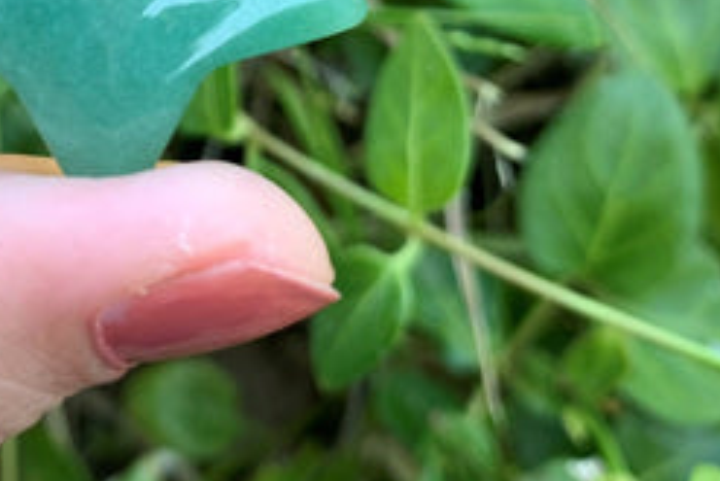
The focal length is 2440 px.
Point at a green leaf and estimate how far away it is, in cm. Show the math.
Location: (613, 185)
Edge pixels: (587, 281), (642, 74)
Size in pixels = sqrt((642 - 587)**2 + (281 - 74)**2) = 214 px
True size ~ 1.8 cm
Depth = focal length * true size / size in pixels = 2440 * 1.8 / 214 = 20.5 cm
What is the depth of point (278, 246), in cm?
15.8
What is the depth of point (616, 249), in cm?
21.1
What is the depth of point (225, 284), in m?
0.158
